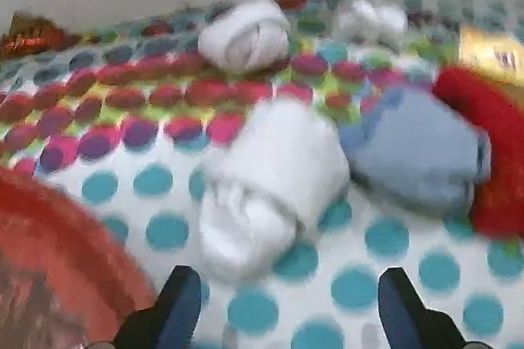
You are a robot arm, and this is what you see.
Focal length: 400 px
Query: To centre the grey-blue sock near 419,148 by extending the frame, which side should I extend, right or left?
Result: Right
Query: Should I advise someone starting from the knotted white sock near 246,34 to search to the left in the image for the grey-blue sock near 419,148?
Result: No
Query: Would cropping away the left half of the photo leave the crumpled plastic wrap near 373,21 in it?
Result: Yes
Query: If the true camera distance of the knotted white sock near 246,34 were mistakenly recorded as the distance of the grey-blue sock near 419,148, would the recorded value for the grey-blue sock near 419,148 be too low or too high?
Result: Too high
